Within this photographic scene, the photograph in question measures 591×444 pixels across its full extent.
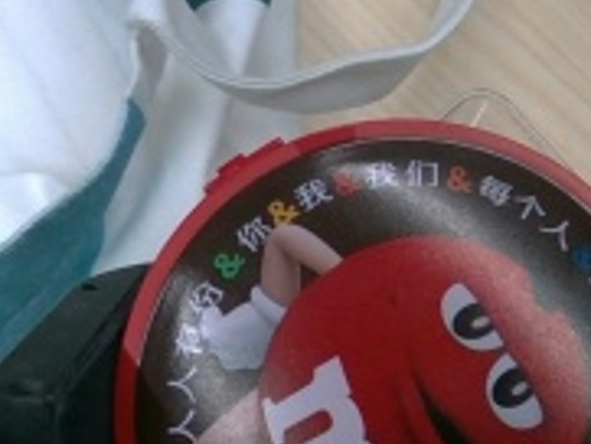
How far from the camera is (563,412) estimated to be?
72 millimetres

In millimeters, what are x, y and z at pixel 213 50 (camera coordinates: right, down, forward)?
(-22, -48, 202)

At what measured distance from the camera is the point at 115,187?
0.646 feet

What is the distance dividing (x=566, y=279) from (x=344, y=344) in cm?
2.5

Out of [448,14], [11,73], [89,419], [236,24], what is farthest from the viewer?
[11,73]

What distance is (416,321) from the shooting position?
74mm

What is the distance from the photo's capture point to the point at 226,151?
23.3 centimetres

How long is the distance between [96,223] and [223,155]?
5.1cm

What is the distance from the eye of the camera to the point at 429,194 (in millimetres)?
75

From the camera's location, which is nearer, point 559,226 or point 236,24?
point 559,226

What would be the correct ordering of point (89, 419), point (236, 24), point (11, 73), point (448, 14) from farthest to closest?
point (11, 73) > point (448, 14) > point (236, 24) > point (89, 419)

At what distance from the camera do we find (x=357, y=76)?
0.219m

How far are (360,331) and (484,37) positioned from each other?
26.1cm

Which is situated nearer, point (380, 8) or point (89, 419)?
point (89, 419)

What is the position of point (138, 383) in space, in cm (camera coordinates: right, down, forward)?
(-1.6, 1.7, 7.4)

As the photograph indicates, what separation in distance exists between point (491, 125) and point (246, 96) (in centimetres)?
13.3

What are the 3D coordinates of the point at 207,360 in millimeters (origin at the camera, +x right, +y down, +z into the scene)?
(-9, 15, 74)

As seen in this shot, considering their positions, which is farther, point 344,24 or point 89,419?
point 344,24

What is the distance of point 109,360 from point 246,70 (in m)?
0.161

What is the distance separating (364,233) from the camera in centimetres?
7.5

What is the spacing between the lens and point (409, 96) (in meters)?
0.296

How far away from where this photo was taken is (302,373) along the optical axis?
0.240 feet
